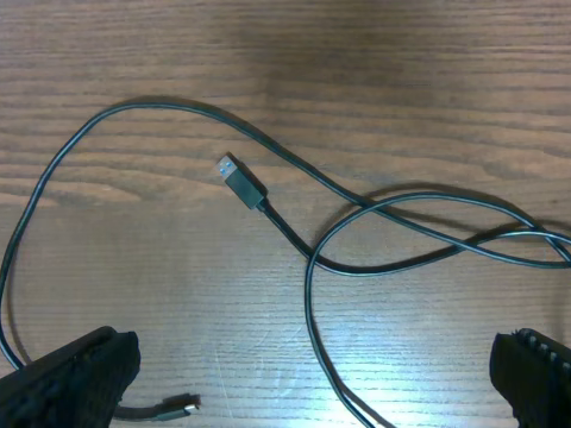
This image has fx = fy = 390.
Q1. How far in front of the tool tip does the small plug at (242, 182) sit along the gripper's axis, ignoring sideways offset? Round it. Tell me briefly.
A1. Approx. 0.18 meters.

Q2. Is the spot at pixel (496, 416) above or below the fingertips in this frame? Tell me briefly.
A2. In the frame, the spot at pixel (496, 416) is below the fingertips.

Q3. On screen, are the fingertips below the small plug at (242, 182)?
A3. Yes.

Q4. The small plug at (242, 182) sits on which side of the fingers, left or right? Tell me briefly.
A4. For the small plug at (242, 182), it's left.

